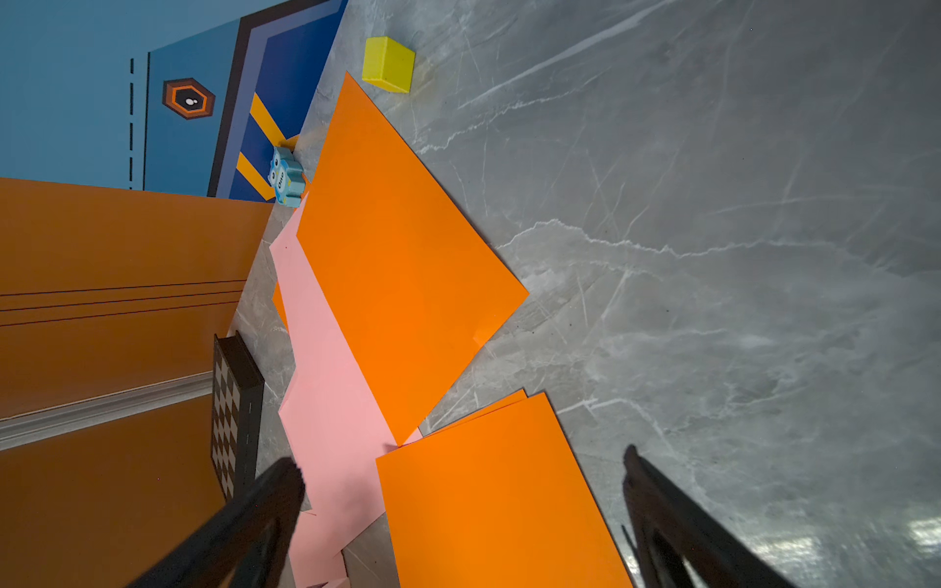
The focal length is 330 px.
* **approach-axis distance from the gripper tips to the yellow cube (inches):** 9.6
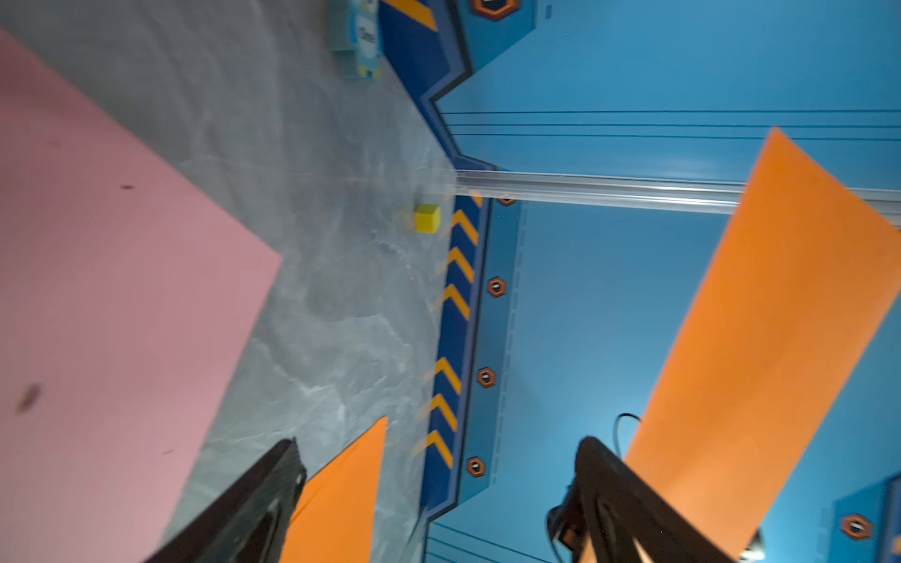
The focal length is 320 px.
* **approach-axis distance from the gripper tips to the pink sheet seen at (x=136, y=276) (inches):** 2.2
